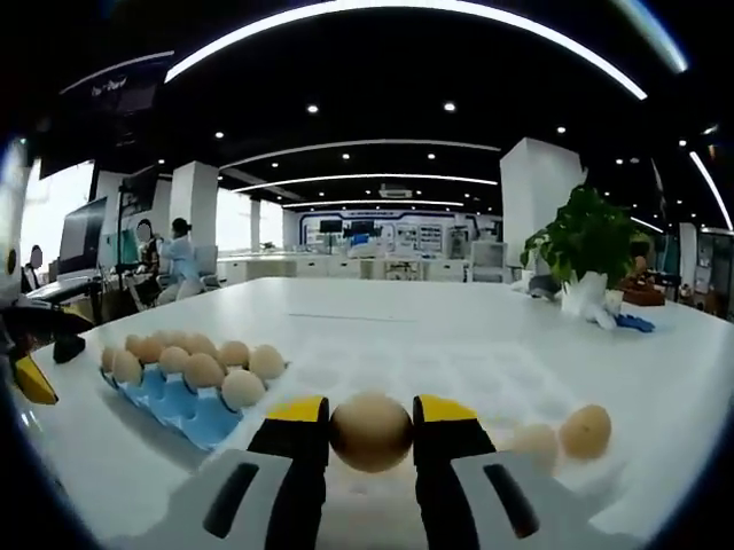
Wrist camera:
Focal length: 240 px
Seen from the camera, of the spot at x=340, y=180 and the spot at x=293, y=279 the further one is the spot at x=340, y=180.
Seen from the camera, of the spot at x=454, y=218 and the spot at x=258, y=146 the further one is the spot at x=454, y=218.
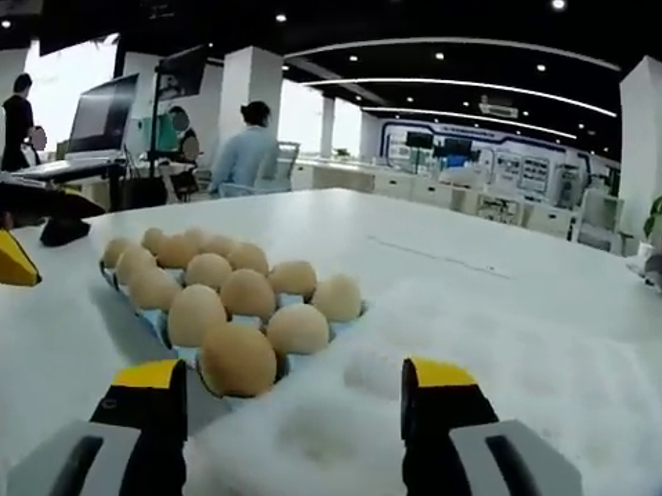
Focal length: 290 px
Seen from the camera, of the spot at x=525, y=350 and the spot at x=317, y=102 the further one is the spot at x=317, y=102.
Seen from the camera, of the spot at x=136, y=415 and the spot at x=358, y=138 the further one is the spot at x=358, y=138.
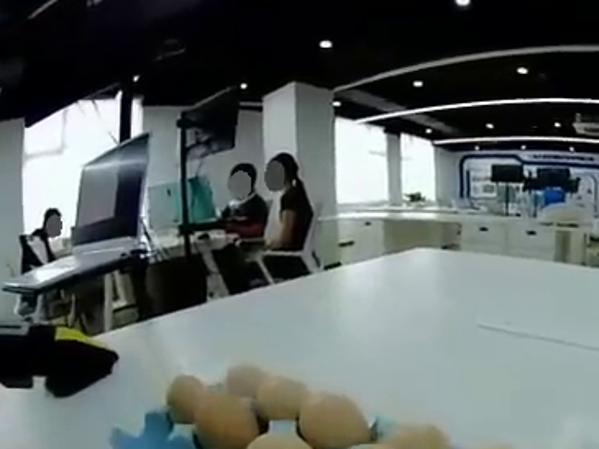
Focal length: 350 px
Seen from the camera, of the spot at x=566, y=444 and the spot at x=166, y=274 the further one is the spot at x=166, y=274.
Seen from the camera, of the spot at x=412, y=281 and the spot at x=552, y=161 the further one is the spot at x=552, y=161.
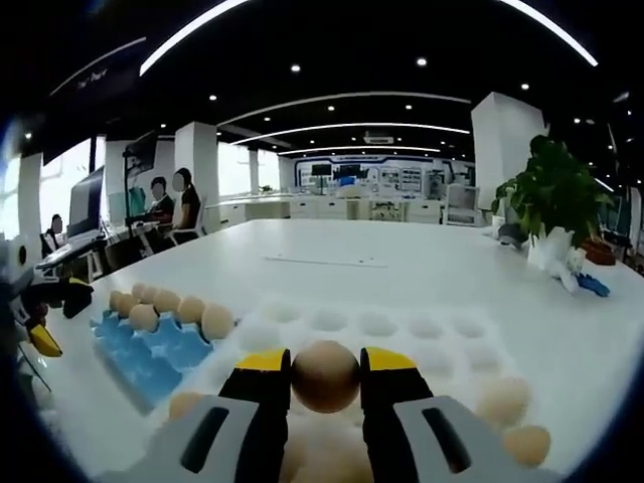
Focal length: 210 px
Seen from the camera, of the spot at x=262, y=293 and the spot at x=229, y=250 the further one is the spot at x=229, y=250.
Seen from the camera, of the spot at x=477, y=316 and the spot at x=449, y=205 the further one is the spot at x=449, y=205.
